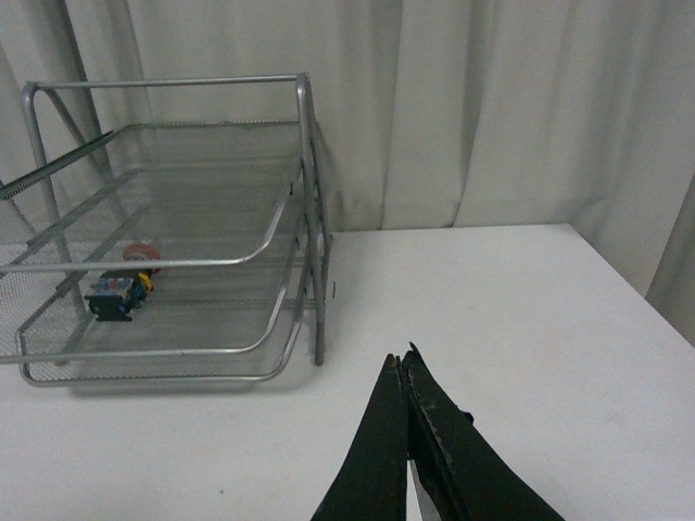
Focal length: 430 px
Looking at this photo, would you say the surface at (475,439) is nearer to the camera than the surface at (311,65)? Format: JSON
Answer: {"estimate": true}
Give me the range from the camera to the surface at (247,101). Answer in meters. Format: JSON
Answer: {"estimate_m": 0.574}
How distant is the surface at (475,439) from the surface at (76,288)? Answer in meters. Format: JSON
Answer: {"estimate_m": 0.488}
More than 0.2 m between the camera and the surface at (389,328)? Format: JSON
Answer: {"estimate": true}
